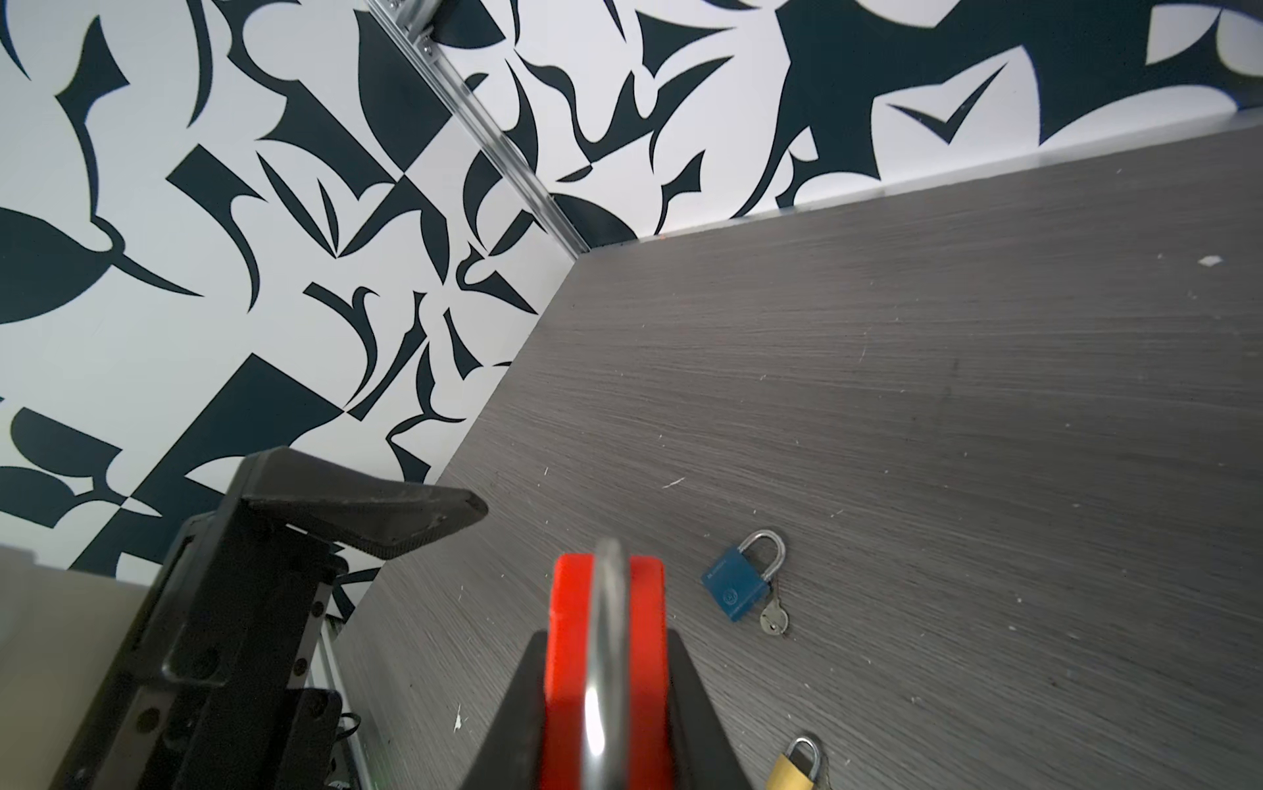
- Depth of the blue padlock at pixel 734,582 from the viewer?
- around 12.3 in
- The blue padlock at pixel 734,582 length?
- around 2.5 in
